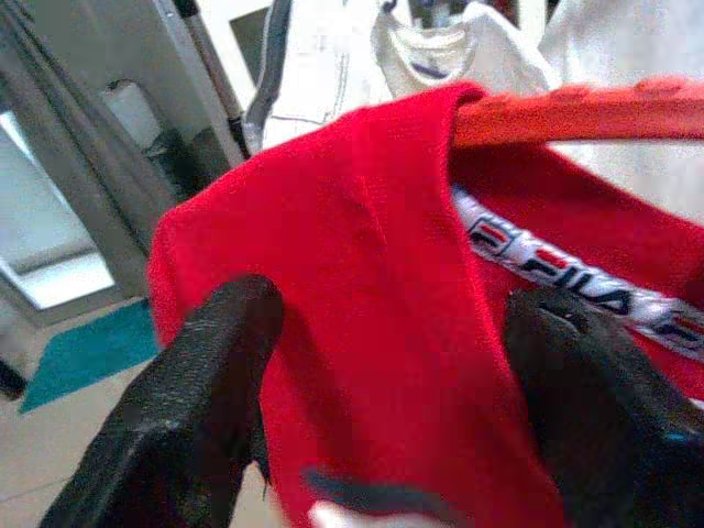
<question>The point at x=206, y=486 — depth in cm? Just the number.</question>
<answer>6.0</answer>
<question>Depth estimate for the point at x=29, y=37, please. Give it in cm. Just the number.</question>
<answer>95.4</answer>
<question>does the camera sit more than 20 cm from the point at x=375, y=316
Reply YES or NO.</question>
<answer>NO</answer>
